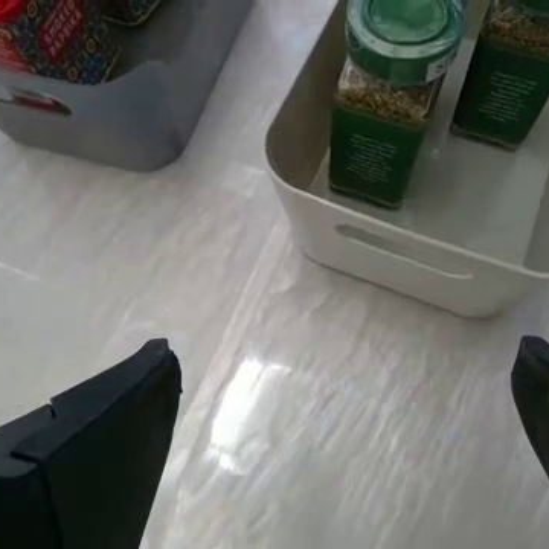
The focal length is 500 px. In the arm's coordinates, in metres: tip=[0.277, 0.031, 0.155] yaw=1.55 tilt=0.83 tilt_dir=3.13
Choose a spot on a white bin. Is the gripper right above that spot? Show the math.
White bin: at (449, 275)
Going straight down, the gripper lands at: (327, 456)
Error right in the picture ≈ 0.051 m
Error up in the picture ≈ 0.063 m
Picture right, in the arm's axes = (cos(yaw), sin(yaw)) = (cos(1.55), sin(1.55)) = (0.021, 1.000)
Picture up, in the arm's axes = (-sin(yaw), cos(yaw)) = (-1.000, 0.021)
Move = error right * picture right + error up * picture up = 0.051 * (0.021, 1.000) + 0.063 * (-1.000, 0.021) = (-0.062, 0.052) m
New position = tip + move = (0.277, 0.031) + (-0.062, 0.052) = (0.215, 0.083) m
Length of the move = sqrt((-0.062)^2 + 0.052^2) = 0.081 m
Lined up (within 0.02 m)? 0.081 >= 0.02, so no
